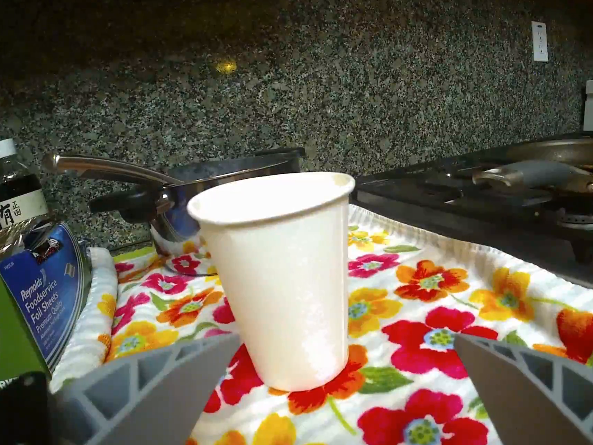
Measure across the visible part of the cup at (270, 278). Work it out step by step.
True size ≈ 12.2 cm
Opposite edges: (270, 175), (270, 386)
Size in the image = 386 - 175 = 211 px
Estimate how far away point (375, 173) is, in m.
0.657
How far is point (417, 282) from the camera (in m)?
0.281
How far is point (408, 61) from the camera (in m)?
0.693
